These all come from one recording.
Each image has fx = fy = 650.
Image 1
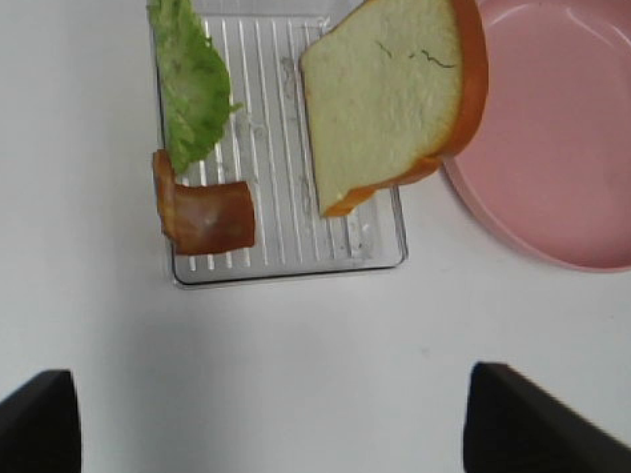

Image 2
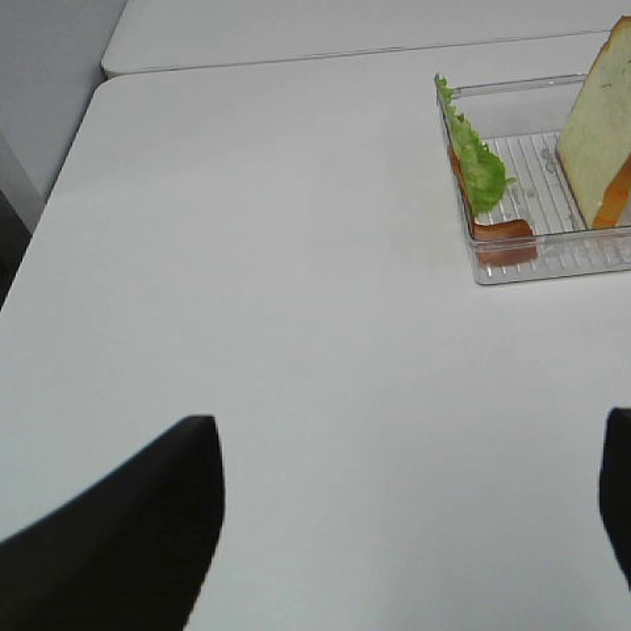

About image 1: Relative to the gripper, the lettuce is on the left.
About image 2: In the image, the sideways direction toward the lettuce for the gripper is right.
